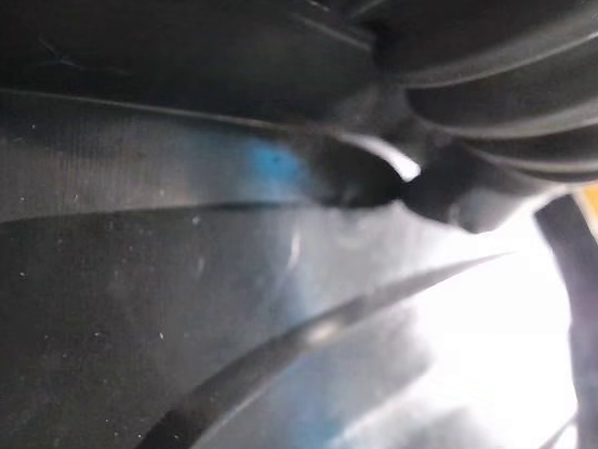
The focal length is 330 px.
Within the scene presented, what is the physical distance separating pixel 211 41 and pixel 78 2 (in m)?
0.02

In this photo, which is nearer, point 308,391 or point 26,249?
point 26,249

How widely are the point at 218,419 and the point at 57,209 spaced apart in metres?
0.06

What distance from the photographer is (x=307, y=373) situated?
0.09 metres

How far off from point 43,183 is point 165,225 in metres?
0.02

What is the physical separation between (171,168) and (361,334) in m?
0.07

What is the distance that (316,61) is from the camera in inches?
2.92

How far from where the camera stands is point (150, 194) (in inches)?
2.96

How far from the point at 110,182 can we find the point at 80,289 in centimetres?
2.3

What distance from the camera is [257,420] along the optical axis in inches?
3.00

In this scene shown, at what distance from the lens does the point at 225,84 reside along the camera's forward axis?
0.08 m

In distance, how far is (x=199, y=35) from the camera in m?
0.06

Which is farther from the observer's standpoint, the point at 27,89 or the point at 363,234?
the point at 363,234

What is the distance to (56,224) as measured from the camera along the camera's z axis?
6.6 centimetres

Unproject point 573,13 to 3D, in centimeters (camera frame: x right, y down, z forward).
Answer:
(3.3, -2.5, 3.9)

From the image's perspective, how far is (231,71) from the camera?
0.07 m

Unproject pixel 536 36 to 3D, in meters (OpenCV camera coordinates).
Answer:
(0.031, -0.024, 0.043)

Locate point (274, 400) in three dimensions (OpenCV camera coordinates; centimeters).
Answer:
(-0.6, 4.3, 7.9)

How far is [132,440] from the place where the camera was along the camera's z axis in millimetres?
65

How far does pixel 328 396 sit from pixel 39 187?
83 mm
